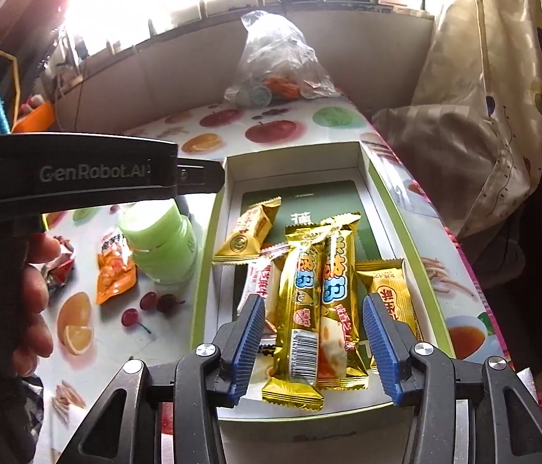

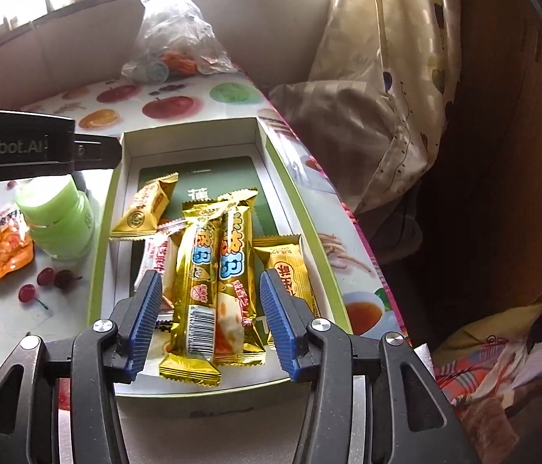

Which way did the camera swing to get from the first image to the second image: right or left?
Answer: Right
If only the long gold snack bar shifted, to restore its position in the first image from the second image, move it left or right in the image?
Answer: Right
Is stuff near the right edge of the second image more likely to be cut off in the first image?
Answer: Yes
